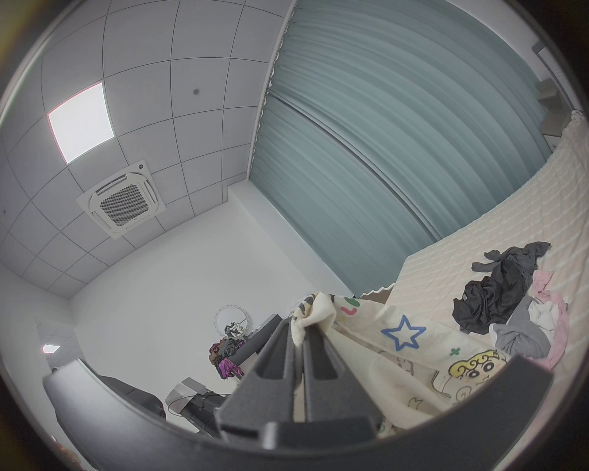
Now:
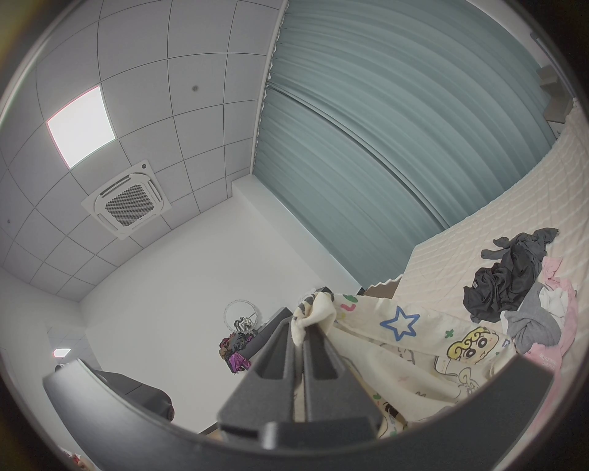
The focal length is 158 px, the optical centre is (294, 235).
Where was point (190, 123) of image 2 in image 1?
[190, 126]
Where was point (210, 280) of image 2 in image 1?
[202, 284]
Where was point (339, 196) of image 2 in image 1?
[334, 205]
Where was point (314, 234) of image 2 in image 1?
[308, 242]
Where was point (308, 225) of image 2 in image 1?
[302, 232]
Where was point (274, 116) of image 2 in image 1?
[272, 123]
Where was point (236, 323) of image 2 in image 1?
[227, 328]
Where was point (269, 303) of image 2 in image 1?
[262, 309]
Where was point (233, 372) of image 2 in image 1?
[222, 377]
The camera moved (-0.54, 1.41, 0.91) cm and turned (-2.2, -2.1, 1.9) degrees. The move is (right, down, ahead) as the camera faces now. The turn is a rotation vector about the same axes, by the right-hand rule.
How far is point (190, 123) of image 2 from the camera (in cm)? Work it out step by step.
Match in image 1: (190, 126)
Lens distortion: too large to triangulate
Depth by eye ≈ 135.4 cm
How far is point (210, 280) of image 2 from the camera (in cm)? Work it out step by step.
Match in image 1: (202, 284)
Lens distortion: too large to triangulate
Depth by eye ≈ 219.1 cm
